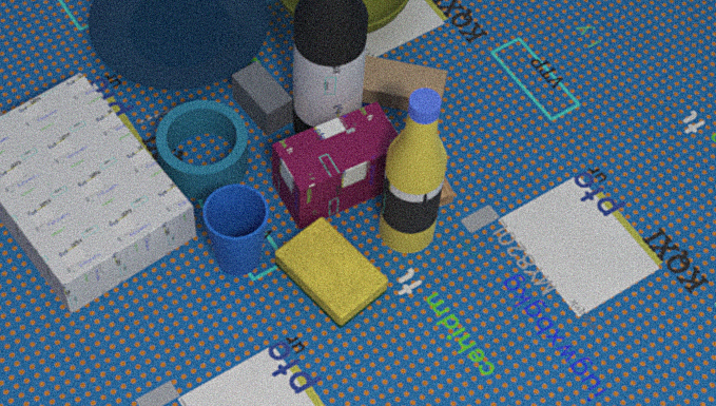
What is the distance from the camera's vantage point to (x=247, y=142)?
4.749 ft

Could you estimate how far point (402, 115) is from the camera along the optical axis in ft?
5.022

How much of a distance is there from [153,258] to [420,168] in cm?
30.7

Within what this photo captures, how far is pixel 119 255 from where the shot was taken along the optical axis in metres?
1.355

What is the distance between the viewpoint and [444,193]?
1.451 metres

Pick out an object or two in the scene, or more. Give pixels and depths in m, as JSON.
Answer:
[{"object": "bottle", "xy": [329, 39], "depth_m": 1.340}, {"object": "sponge", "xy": [331, 272], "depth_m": 1.386}, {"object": "block", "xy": [263, 98], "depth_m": 1.481}]

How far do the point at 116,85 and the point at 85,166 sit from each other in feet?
0.542

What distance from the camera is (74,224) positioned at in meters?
1.362

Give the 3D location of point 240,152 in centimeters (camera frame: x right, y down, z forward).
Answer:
(-12.5, -5.4, 143.5)

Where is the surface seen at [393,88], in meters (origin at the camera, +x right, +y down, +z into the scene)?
(0.041, -0.130, 1.518)

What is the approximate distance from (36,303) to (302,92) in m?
0.354

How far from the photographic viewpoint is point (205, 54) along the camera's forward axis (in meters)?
1.560

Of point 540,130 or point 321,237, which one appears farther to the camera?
point 540,130

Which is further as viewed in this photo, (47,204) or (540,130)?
(540,130)

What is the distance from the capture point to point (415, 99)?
1.254 meters

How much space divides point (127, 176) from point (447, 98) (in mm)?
387

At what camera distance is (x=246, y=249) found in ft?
4.437

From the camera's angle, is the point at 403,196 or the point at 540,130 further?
the point at 540,130
